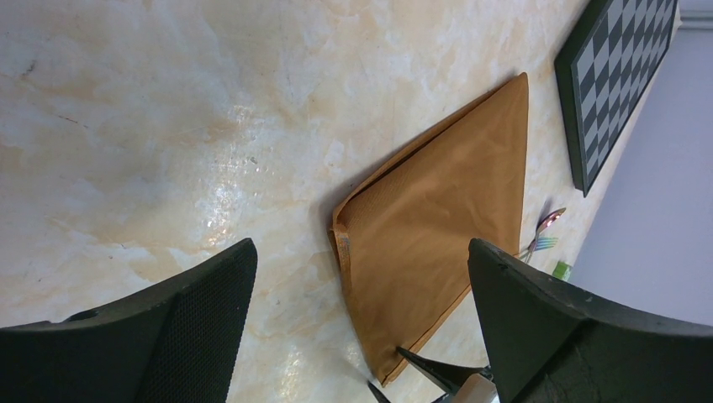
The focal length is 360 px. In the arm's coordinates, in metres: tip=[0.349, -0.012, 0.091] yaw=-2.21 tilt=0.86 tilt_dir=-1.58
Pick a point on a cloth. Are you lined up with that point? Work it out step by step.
Cloth: at (439, 199)
Spot straight below the gripper: (268, 196)
Error right in the image ~ 0.154 m
Error up in the image ~ -0.043 m
Image right, in the arm's axes = (cos(yaw), sin(yaw)) = (cos(-2.21), sin(-2.21)) = (-0.597, -0.803)
Image up, in the arm's axes = (-sin(yaw), cos(yaw)) = (0.803, -0.597)
Move = error right * image right + error up * image up = 0.154 * (-0.597, -0.803) + (-0.043) * (0.803, -0.597) = (-0.126, -0.098) m
Goal = tip + move = (0.349, -0.012) + (-0.126, -0.098) = (0.223, -0.110) m
Distance to move = sqrt((-0.126)**2 + (-0.098)**2) = 0.160 m
Lined up (within 0.02 m)? 0.160 >= 0.02, so no
